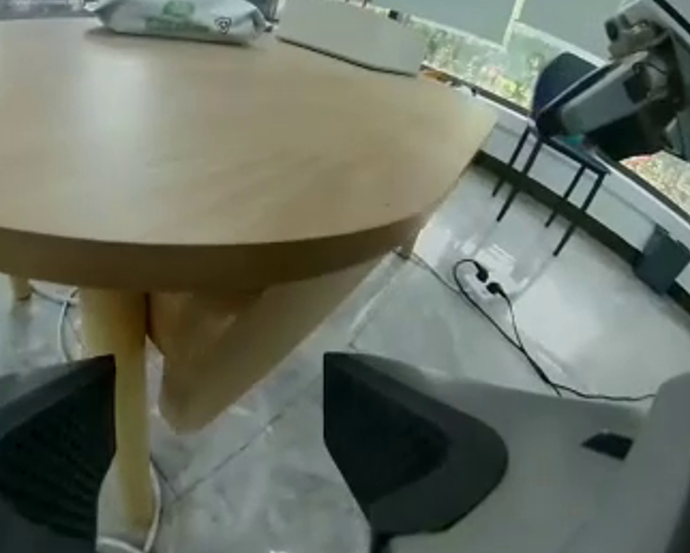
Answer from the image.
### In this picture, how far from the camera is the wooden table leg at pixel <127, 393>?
Around 16.7 cm.

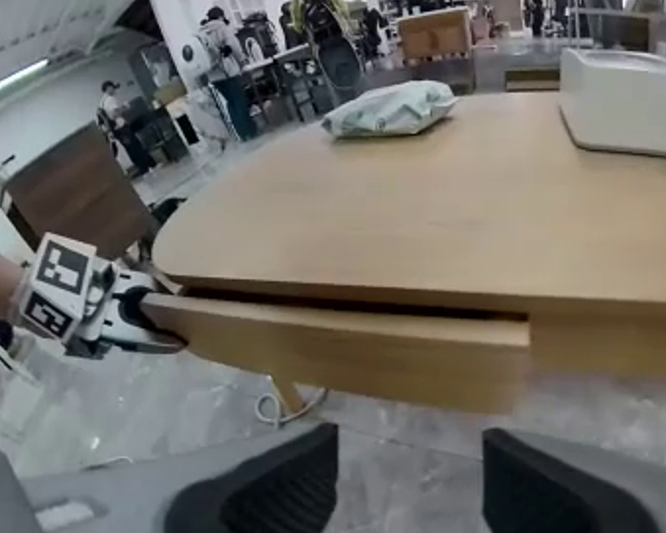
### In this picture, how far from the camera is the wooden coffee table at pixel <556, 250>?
Around 14.7 cm.

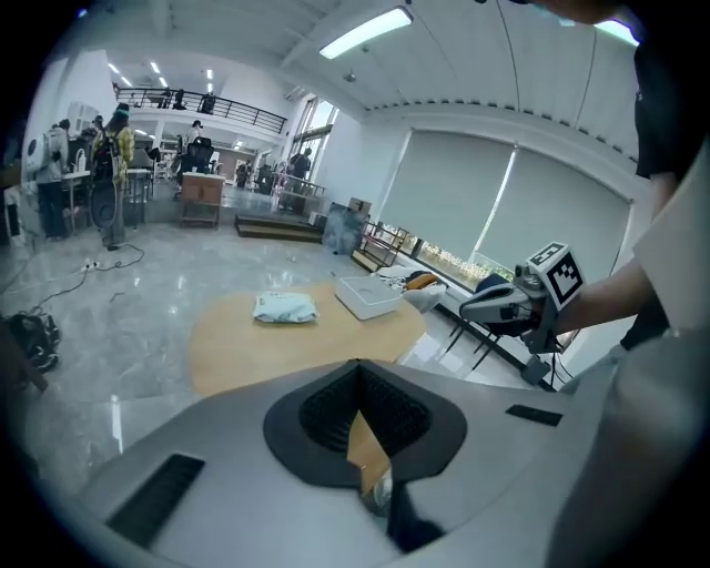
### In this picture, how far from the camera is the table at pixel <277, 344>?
Around 45.4 cm.

